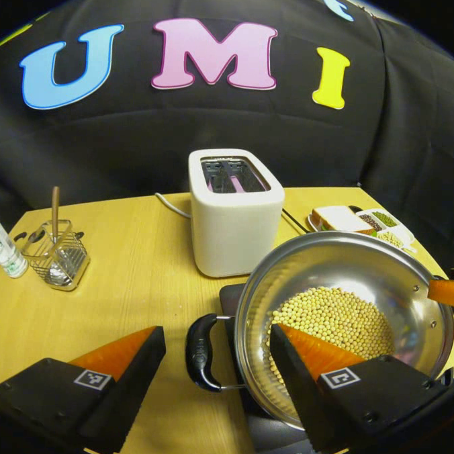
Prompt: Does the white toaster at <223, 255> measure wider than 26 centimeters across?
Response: no

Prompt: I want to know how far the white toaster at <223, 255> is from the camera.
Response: about 31.2 centimeters

